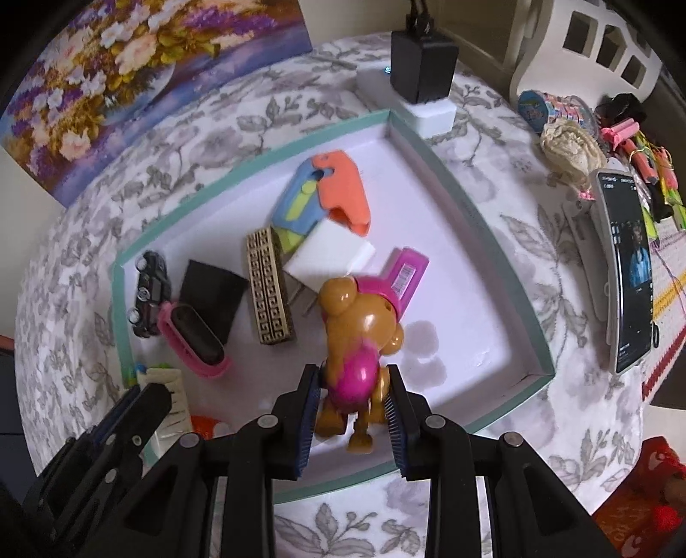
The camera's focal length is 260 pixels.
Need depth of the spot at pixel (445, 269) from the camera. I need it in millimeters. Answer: Its depth is about 170 millimeters.
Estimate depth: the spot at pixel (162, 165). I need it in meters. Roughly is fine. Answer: The spot at pixel (162, 165) sits about 0.24 meters away.
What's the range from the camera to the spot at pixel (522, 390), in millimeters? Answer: Close to 134 millimeters.
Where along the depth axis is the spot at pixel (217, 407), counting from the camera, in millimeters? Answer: The camera is 168 millimeters from the spot at pixel (217, 407).
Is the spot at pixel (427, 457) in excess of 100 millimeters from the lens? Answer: no
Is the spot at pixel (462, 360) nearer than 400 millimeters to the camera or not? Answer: yes
